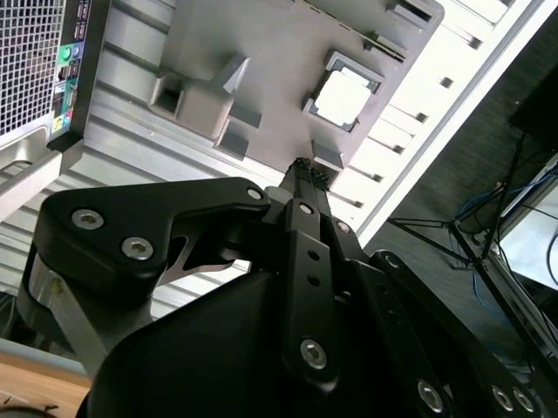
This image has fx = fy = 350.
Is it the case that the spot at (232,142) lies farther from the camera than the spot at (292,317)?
yep
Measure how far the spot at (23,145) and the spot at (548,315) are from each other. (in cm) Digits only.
208.8
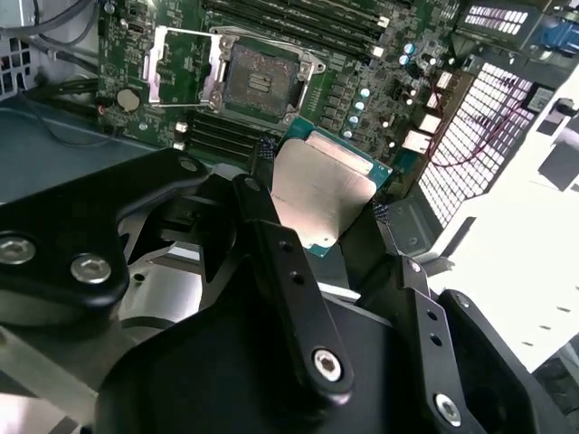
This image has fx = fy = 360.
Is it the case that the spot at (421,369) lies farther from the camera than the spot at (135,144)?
nope
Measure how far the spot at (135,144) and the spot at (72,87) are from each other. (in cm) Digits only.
7.7
